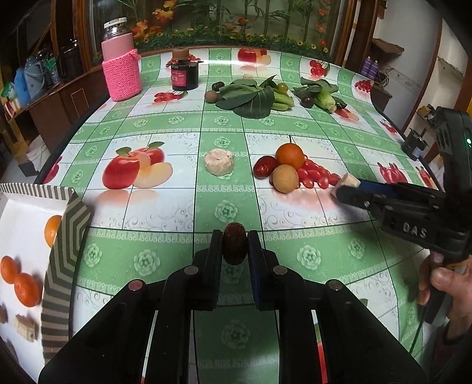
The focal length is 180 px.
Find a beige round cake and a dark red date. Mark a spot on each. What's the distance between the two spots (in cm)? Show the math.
Beige round cake: pixel (219, 162), depth ~ 17.4 cm
Dark red date: pixel (234, 247), depth ~ 11.1 cm
Offset across the image ~ 6.6 cm
Depth offset = 17.4 - 11.1 = 6.3 cm
Distance = sqrt(offset across the image**2 + depth offset**2) = sqrt(6.6**2 + 6.3**2) = 9.1 cm
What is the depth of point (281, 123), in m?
0.26
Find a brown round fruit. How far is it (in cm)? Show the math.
Location: (285, 179)
Edge pixels: (277, 166), (292, 191)
Apparent size = sqrt((292 - 277)**2 + (191 - 166)**2) = 29 px
True size ~ 2.7 cm
Depth = focal length * true size / apparent size = 180 * 2.7 / 29 = 16.8 cm
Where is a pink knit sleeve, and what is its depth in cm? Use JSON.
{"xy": [121, 68], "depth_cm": 23.9}
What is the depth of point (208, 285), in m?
0.07
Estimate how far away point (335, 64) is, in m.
0.96
